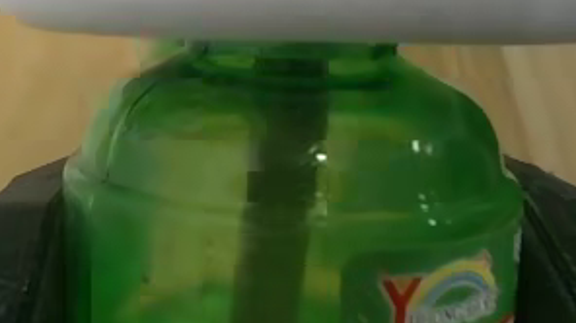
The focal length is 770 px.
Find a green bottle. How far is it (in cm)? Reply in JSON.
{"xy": [294, 215], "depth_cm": 6.4}
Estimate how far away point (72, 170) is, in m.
0.078
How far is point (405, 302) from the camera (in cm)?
6.3
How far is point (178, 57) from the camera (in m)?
0.076
